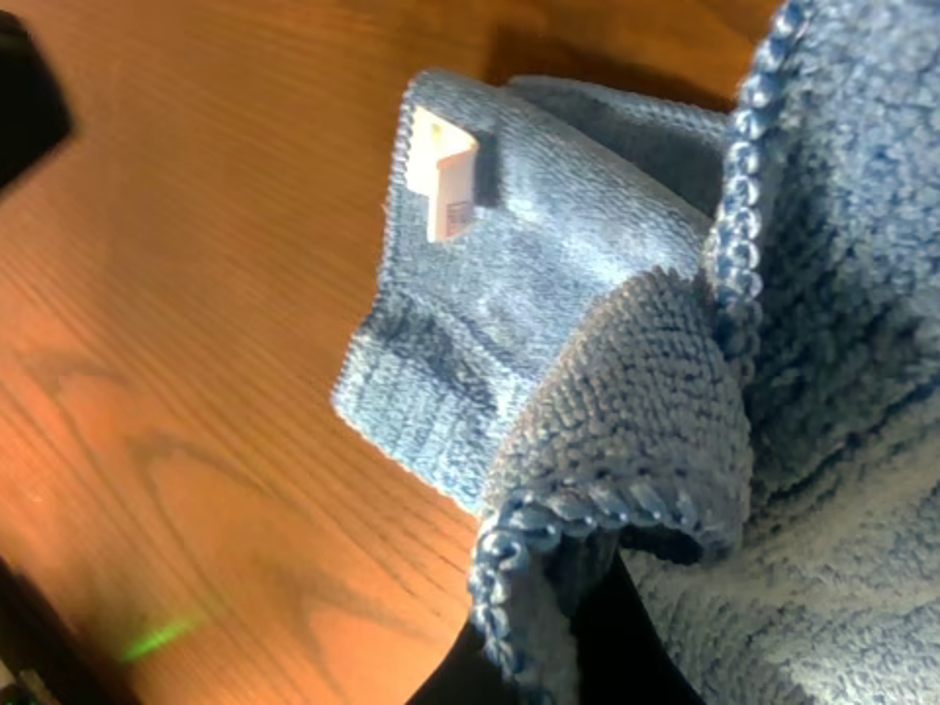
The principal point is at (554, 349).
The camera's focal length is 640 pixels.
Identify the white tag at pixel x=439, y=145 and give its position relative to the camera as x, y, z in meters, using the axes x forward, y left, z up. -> (0.153, 0.028, 0.049)
